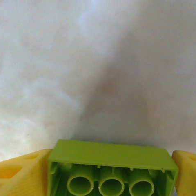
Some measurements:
### Give the vertical distance between the gripper's pointing direction and the lime brick at (111, 153) in the hand-mounted camera view. Give it in millimetres. A rough figure will do. Return JSON. Positive means down.
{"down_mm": -10}

### Could you tell me how far to the left or right the lime brick at (111, 153) is from the fingers in millimetres? A rough figure will do. Return JSON. Use signs: + is right.
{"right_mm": -1}

### depth from camera for the lime brick at (111, 153)
Give it in millimetres. A rough figure will do. Return JSON.
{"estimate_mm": 84}

